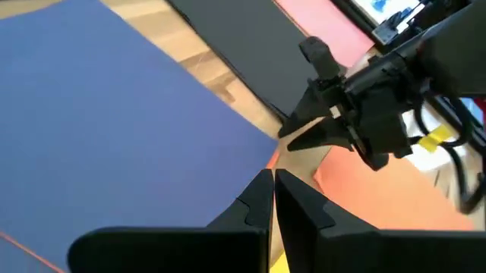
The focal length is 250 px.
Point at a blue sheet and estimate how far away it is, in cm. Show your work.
Location: (130, 152)
Endpoints: (16, 239), (164, 54)
Size in the image = sqrt((164 - 16)^2 + (239 - 54)^2) = 237 px
True size: about 23.9 cm
Depth = focal length * true size / size in the image = 250 * 23.9 / 237 = 25.2 cm
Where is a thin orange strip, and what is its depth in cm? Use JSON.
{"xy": [41, 260], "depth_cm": 17.8}
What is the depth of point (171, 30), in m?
0.347
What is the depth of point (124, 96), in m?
0.269
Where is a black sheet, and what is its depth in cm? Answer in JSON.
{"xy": [245, 29], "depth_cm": 43.0}
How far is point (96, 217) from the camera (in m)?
0.206
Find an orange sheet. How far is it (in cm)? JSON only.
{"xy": [390, 196], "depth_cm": 39.8}
